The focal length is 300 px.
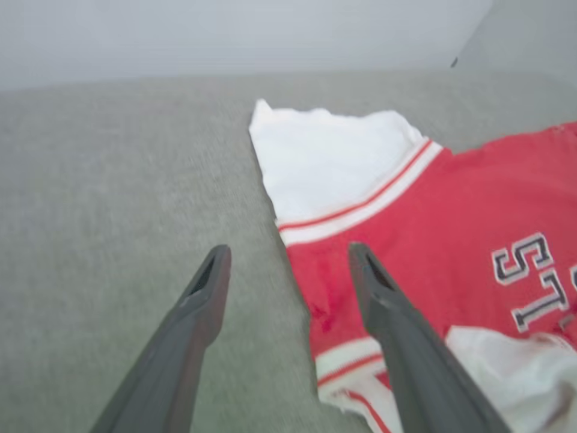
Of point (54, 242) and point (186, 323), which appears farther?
point (54, 242)

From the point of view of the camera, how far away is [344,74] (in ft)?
1.181

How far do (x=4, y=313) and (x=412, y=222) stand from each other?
25.4 centimetres

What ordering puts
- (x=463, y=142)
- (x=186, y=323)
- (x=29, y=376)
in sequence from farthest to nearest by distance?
(x=463, y=142) > (x=29, y=376) > (x=186, y=323)

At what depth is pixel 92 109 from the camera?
0.252m

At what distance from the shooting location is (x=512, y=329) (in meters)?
0.194

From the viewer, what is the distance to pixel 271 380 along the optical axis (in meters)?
0.156

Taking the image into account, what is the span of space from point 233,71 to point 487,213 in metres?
0.407

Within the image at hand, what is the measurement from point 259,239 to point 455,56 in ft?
2.312

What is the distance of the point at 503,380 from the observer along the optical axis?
0.469ft

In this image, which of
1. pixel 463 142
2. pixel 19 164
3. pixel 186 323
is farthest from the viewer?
pixel 463 142

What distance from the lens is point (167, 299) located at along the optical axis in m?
0.170

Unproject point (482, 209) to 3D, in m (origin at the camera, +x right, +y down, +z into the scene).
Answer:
(0.163, -0.006, 0.243)

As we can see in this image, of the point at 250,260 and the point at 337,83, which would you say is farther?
the point at 337,83

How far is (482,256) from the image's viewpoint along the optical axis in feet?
0.720

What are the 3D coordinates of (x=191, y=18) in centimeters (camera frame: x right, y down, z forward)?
(-12.7, -26.2, 37.8)

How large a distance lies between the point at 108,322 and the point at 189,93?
0.707ft

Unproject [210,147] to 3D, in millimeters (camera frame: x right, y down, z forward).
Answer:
(-63, -57, 243)

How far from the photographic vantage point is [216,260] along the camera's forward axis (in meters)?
0.094

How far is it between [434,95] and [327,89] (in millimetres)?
144

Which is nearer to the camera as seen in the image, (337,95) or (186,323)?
(186,323)

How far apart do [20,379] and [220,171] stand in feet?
0.534

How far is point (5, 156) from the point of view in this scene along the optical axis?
0.210m
